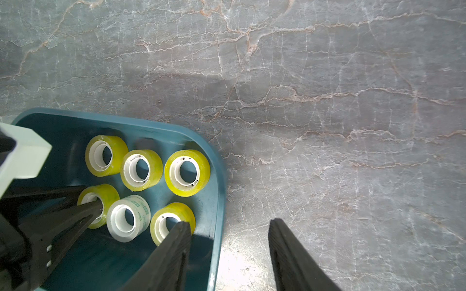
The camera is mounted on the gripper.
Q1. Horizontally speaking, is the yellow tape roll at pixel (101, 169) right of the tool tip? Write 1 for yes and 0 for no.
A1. 0

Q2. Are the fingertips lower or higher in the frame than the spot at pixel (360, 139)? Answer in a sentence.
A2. In the frame, the fingertips appear lower than the spot at pixel (360, 139).

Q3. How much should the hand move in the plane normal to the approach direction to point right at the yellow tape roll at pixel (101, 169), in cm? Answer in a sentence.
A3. Shift 16.8 cm left and 3.6 cm down.

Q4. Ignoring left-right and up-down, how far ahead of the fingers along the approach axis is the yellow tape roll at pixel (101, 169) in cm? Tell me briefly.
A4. Looks like 11.0 cm.

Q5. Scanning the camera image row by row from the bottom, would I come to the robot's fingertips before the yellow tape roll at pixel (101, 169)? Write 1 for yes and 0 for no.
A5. 1.

